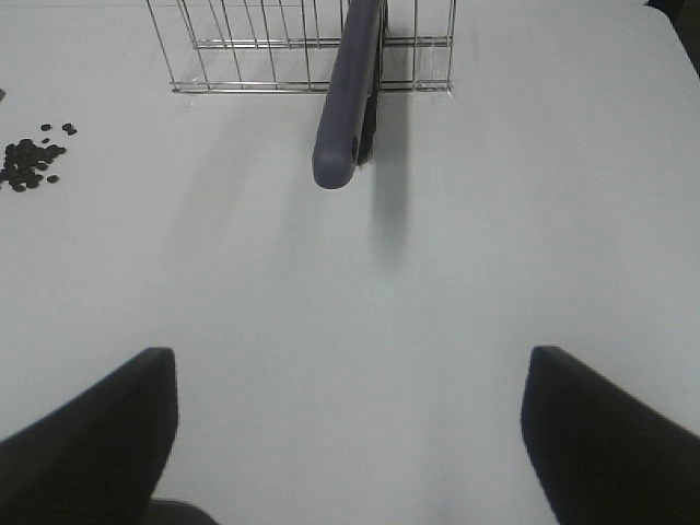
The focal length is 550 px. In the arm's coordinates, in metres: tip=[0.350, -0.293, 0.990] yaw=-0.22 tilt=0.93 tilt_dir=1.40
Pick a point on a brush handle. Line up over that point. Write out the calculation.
Brush handle: at (348, 111)
Where the gripper would land: (366, 517)
Offset right in the picture ≈ -0.006 m
Offset up in the picture ≈ 0.236 m
Picture right, in the arm's axes = (cos(yaw), sin(yaw)) = (cos(-0.22), sin(-0.22)) = (0.976, -0.218)
Picture up, in the arm's axes = (-sin(yaw), cos(yaw)) = (0.218, 0.976)
Move = offset right × picture right + offset up × picture up = -0.006 × (0.976, -0.218) + 0.236 × (0.218, 0.976) = (0.046, 0.232) m
New position = tip + move = (0.350, -0.293) + (0.046, 0.232) = (0.396, -0.061) m
Distance to move = √(0.046² + 0.232²) = 0.237 m
Lined up to begin with (within 0.02 m)? 0.237 ≥ 0.02, so no
